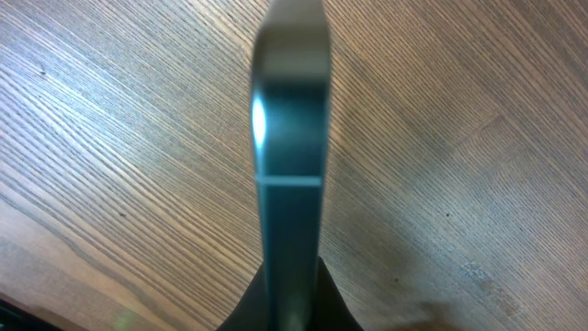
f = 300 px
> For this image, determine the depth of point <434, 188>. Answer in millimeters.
Approx. 238 millimeters.
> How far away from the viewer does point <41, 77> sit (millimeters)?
Approx. 213 millimeters.
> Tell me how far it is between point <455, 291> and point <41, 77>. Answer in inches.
Approx. 15.3 inches.
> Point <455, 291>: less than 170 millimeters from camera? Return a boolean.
False
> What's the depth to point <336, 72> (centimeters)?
Approx. 20.5 centimeters.
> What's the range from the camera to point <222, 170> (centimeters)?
Approx. 23.8 centimeters.
